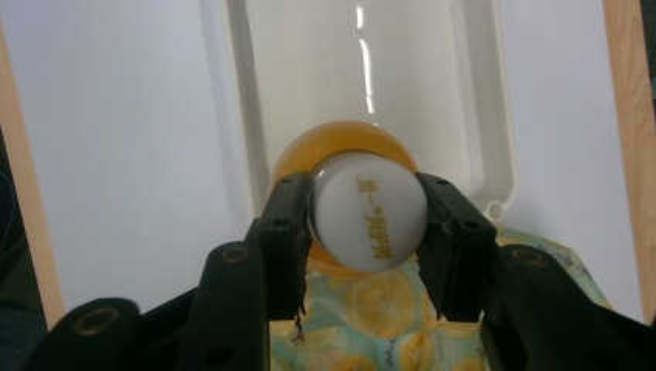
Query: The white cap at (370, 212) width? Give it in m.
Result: 0.030 m wide.
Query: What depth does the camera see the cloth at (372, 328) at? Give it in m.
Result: That's 0.192 m.
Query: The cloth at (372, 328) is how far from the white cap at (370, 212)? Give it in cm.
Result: That's roughly 12.9 cm.
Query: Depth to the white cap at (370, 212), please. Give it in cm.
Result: It's about 8.8 cm away.
